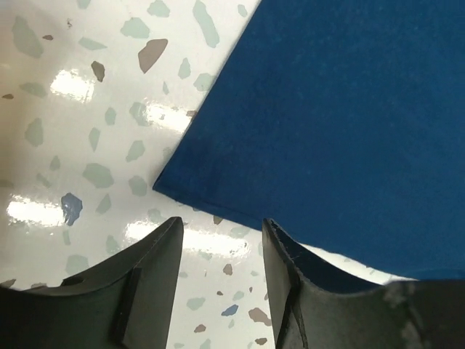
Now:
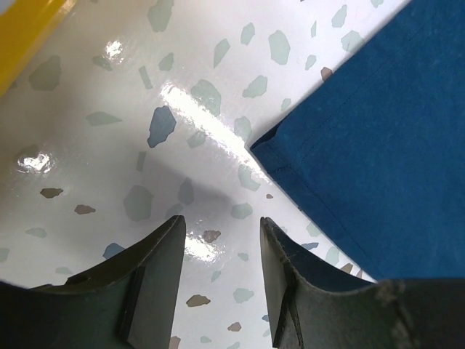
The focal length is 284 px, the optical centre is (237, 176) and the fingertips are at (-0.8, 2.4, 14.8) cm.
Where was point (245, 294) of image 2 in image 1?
[198, 303]
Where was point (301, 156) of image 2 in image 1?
[195, 180]
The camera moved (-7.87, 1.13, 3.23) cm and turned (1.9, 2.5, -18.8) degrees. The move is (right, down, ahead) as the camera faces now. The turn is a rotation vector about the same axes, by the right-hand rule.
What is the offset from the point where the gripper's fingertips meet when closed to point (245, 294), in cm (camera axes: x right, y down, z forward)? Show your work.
Match in image 1: (198, 303)
Lens distortion: small
Without the rotation = (198, 303) rotated by (-1.9, -2.5, 18.8) degrees = (143, 294)
Shift in x = 143 − 245 = -102 px
Pixels from centre = 143 − 237 = -94 px
Depth = (focal length × move right − pixels from centre × move ahead) ÷ shift = (284 × (-7.87) − (-94) × 3.23) ÷ (-102) = (-2235.08 − (-303.62)) ÷ (-102) = -1931.46 ÷ (-102) = 18.9 cm
Right of the camera = (x − centre x) × depth ÷ focal length = (245 − 237) × 18.9 ÷ 284 = 0.5 cm
Down from the camera = (y − centre y) × depth ÷ focal length = (294 − 176) × 18.9 ÷ 284 = 7.9 cm
Offset = (right, down, depth) − fingertips = (0.5, 7.9, 18.9) − (-0.8, 2.4, 14.8) = (1.3, 5.5, 4.1) cm
If I closed now, would that point be between the fingertips? no
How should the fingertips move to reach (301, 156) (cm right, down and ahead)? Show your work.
Match in image 1: (195, 180)
Lens distortion: small
Without the rotation = (195, 180) rotated by (-1.9, -2.5, 18.8) degrees = (182, 173)
Shift in x = 182 − 301 = -119 px
Pixels from centre = 182 − 237 = -55 px
Depth = (focal length × move right − pixels from centre × move ahead) ÷ shift = (284 × (-7.87) − (-55) × 3.23) ÷ (-119) = (-2235.08 − (-177.65)) ÷ (-119) = -2057.43 ÷ (-119) = 17.3 cm
Right of the camera = (x − centre x) × depth ÷ focal length = (301 − 237) × 17.3 ÷ 284 = 3.9 cm
Down from the camera = (y − centre y) × depth ÷ focal length = (156 − 176) × 17.3 ÷ 284 = -1.2 cm
Offset = (right, down, depth) − fingertips = (3.9, -1.2, 17.3) − (-0.8, 2.4, 14.8) = (4.7, -3.6, 2.5) cm
If I closed now, would that point be between the fingertips? no
